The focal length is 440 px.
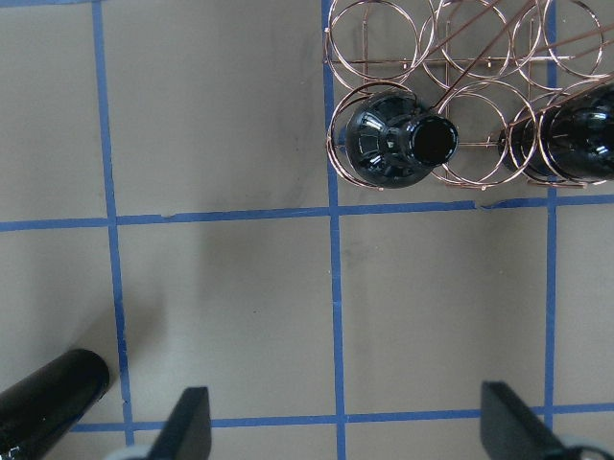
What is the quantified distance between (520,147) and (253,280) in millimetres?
305

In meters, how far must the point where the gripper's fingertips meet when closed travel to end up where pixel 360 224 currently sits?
0.335

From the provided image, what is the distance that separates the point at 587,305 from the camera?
19.39 inches

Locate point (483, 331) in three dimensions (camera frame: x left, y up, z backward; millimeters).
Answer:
(-191, -117, -496)

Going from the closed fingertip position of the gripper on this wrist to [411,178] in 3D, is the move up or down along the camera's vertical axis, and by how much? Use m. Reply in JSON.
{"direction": "up", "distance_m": 0.095}

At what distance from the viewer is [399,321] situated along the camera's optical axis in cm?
49.6

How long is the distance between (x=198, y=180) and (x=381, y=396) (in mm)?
318

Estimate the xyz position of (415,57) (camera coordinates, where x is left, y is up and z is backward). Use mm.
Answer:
(-108, 178, -463)

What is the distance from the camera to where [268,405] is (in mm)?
507

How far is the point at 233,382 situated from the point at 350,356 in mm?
136

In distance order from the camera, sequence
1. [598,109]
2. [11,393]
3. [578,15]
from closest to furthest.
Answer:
1. [598,109]
2. [11,393]
3. [578,15]

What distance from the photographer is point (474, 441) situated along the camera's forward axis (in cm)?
50.8

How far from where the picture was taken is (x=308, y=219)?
0.486 m

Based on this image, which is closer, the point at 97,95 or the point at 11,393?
the point at 11,393

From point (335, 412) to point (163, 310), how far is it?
227mm

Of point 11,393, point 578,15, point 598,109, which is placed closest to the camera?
point 598,109

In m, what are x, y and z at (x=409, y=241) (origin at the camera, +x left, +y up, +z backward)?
(-0.106, -0.016, -0.487)

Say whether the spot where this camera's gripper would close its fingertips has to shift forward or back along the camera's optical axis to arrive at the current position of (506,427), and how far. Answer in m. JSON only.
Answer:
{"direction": "back", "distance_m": 0.033}

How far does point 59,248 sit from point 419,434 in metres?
0.458

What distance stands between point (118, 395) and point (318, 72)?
1.401 ft

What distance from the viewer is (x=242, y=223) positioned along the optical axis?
0.487 meters

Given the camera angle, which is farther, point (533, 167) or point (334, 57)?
point (334, 57)

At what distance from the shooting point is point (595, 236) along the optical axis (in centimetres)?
48.5

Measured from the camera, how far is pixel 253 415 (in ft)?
1.667

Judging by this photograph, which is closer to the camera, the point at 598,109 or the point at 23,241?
the point at 598,109

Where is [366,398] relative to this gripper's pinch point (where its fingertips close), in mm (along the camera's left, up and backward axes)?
(-50, -135, -345)

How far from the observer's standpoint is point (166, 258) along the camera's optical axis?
492mm
